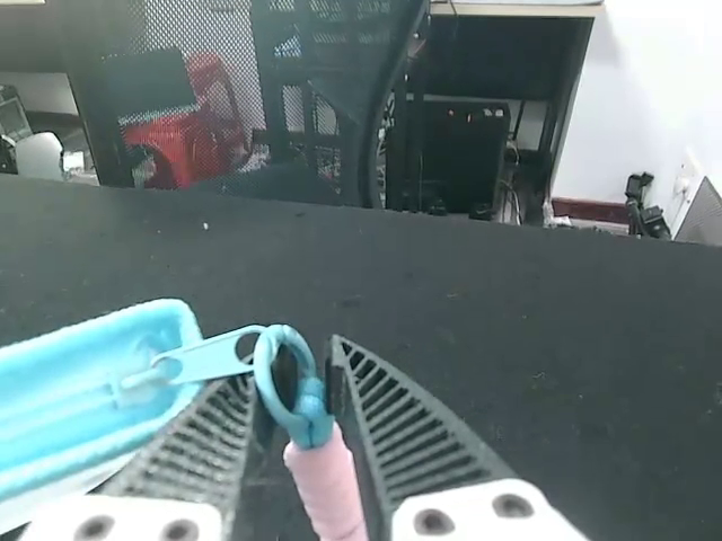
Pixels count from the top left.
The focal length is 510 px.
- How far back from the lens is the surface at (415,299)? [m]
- 0.335 meters
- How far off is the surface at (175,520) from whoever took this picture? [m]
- 0.075 meters
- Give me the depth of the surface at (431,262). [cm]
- 36.2 centimeters
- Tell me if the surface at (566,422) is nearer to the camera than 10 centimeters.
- no
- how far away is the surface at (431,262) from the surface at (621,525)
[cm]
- 19.1 centimeters
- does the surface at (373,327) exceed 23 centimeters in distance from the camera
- yes
